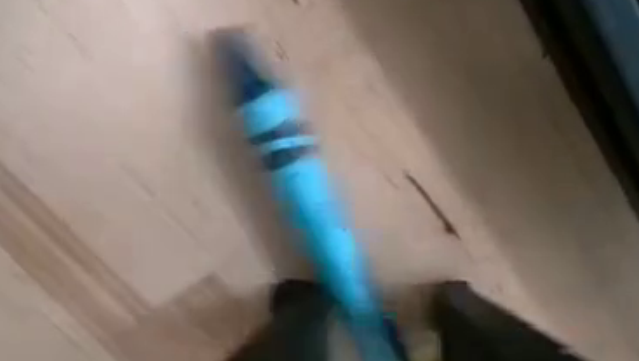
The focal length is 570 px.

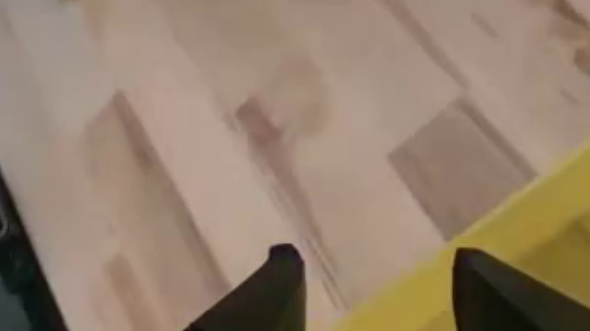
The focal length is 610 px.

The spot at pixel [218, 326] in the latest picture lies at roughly 7.3 centimeters from the camera.
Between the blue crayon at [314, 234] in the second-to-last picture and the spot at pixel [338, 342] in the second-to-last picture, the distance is 2.5 centimeters.
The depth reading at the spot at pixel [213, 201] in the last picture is 27.7 centimeters.
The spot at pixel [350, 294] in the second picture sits 23.8 centimeters from the camera.
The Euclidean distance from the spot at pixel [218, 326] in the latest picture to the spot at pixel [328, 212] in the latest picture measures 17.6 centimeters.
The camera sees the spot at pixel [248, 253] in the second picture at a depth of 26.4 centimeters.
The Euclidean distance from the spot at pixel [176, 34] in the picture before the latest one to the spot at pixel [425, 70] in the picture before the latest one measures 3.8 centimeters.
